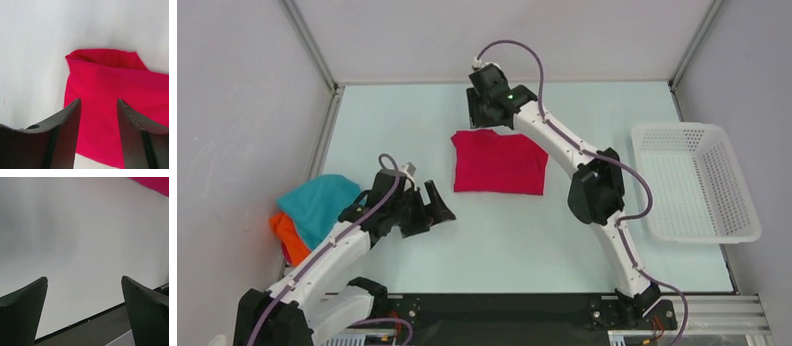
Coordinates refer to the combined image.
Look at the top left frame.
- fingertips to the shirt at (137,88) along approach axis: 7.0 cm
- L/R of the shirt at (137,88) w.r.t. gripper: right
